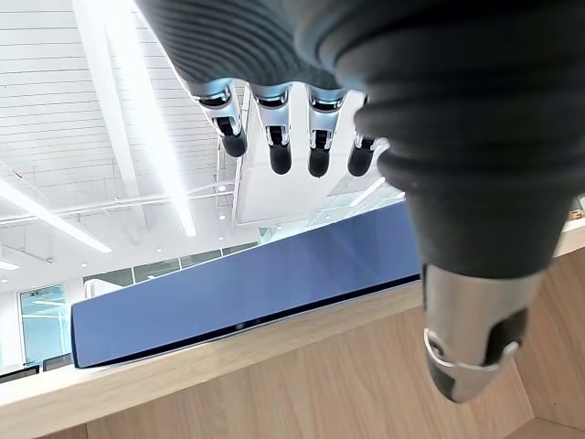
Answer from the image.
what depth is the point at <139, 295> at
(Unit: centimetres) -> 13.5 cm
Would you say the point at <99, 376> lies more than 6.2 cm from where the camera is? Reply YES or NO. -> YES
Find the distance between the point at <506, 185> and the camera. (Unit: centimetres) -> 4.8 cm
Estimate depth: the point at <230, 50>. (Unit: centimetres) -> 7.7 cm
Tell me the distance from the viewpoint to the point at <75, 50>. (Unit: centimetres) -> 155.6 cm
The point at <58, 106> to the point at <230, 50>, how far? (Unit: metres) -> 2.462 m
